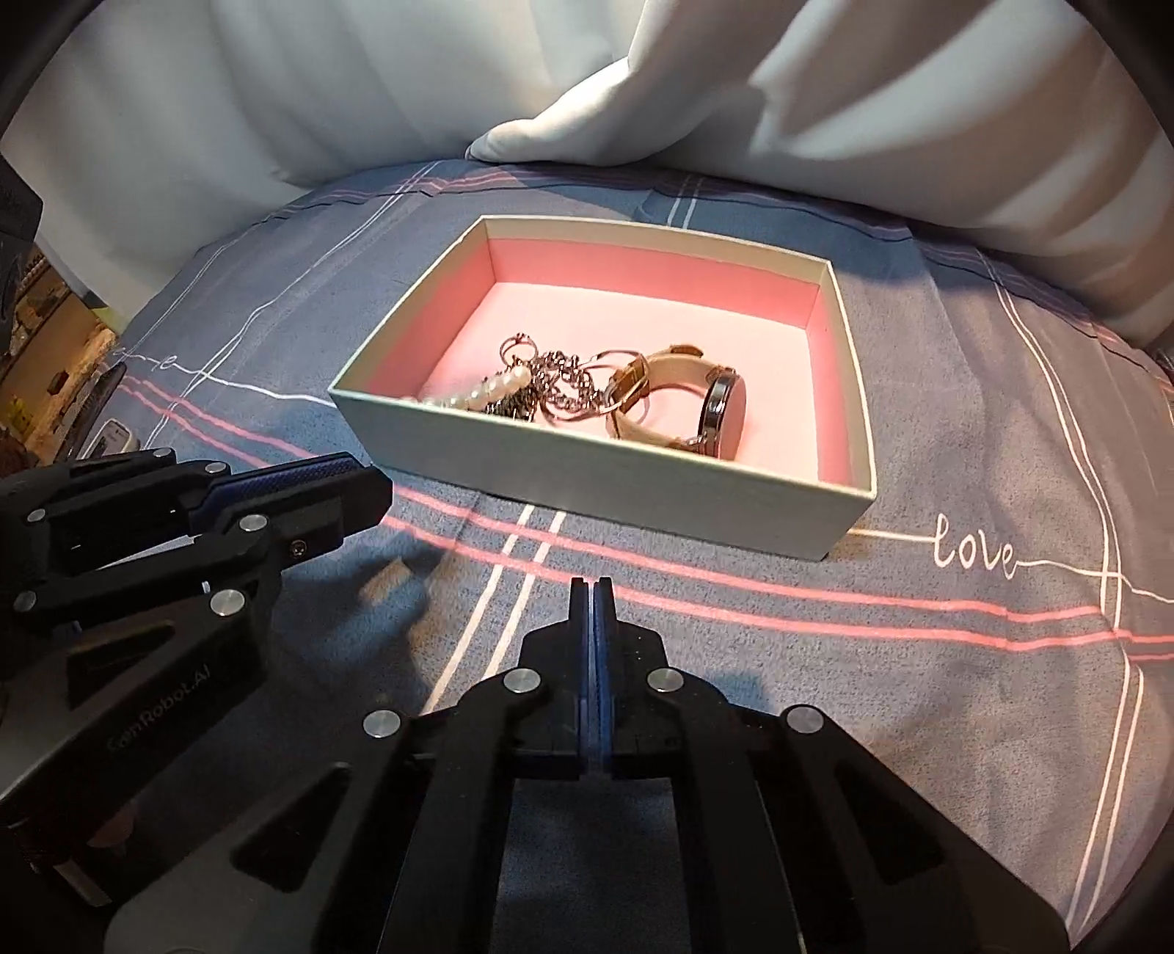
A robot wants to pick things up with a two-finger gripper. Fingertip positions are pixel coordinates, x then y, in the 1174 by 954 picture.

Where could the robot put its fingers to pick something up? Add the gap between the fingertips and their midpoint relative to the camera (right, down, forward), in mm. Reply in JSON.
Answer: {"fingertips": [[779, 374], [880, 419]], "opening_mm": 52, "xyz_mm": [109, -35, 179]}

